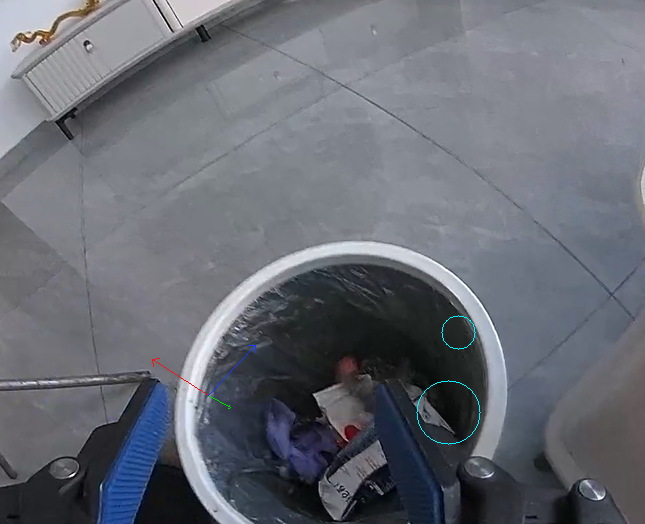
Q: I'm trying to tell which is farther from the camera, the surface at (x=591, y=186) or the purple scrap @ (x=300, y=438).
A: the surface at (x=591, y=186)
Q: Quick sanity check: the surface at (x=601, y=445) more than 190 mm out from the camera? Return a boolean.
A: true
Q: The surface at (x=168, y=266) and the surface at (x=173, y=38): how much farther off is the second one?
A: 641 mm
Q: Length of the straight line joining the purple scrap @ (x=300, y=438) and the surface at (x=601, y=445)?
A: 317 mm
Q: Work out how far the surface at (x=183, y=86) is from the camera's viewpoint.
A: 1362 mm
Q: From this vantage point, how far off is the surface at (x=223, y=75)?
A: 1296 mm
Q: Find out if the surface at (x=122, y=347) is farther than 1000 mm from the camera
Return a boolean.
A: false
